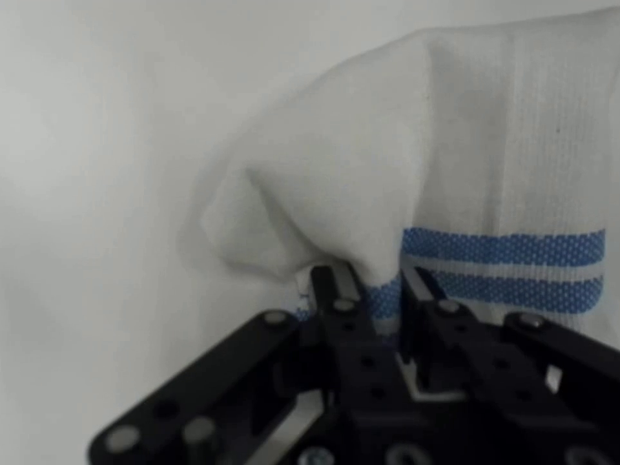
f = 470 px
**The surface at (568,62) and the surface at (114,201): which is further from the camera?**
surface at (114,201)

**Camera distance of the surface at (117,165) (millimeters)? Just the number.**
183

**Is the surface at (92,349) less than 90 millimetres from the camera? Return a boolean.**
false

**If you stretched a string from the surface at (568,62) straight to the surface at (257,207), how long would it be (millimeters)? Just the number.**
102

